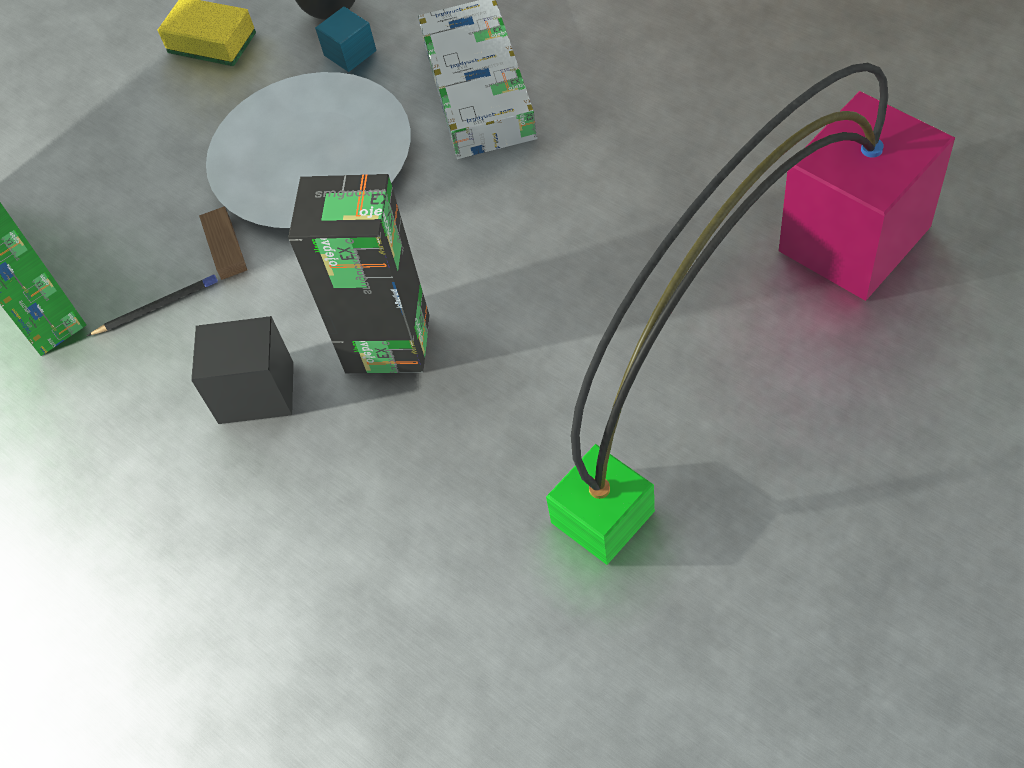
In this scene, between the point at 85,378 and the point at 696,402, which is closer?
the point at 696,402

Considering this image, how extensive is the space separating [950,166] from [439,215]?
497 millimetres

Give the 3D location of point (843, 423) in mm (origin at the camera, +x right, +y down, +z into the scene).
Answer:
(283, 34, 1055)

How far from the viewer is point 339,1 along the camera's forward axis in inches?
53.44

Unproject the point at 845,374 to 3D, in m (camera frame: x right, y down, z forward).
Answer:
(0.291, -0.008, 1.081)

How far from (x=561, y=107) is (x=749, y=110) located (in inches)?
7.58

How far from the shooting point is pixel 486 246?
120.1 centimetres

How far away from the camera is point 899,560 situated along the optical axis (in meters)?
0.985

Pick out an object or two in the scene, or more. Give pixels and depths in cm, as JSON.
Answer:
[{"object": "plate", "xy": [303, 141], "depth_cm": 129.8}, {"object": "sponge", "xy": [207, 31], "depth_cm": 136.0}]

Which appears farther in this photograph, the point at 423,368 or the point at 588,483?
the point at 423,368

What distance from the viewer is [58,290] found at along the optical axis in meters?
1.153

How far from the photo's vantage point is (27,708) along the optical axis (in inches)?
39.41

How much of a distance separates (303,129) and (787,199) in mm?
522

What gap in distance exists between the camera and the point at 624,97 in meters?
1.286

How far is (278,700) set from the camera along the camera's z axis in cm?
98.1

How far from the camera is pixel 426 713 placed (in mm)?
962

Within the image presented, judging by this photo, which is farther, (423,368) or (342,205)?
(423,368)

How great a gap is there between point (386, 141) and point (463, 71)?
0.107 m
